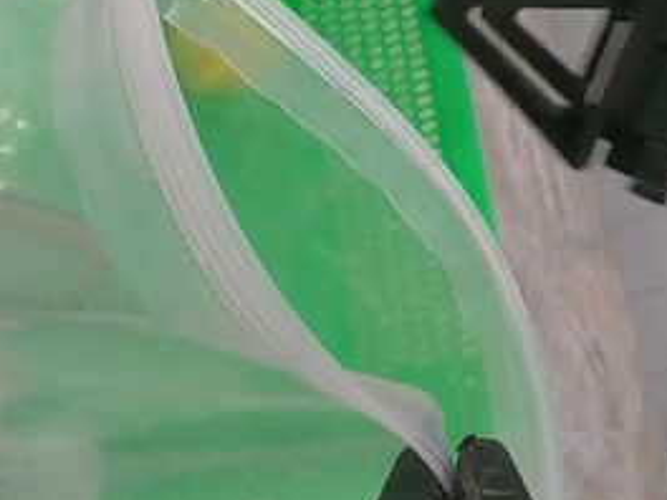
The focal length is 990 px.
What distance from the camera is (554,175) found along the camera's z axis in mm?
746

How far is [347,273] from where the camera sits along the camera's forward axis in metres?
0.507

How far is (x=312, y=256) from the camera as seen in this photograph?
0.508 meters

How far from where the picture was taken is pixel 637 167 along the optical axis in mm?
296

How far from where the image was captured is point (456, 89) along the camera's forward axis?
0.503m

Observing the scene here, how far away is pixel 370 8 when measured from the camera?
537 millimetres
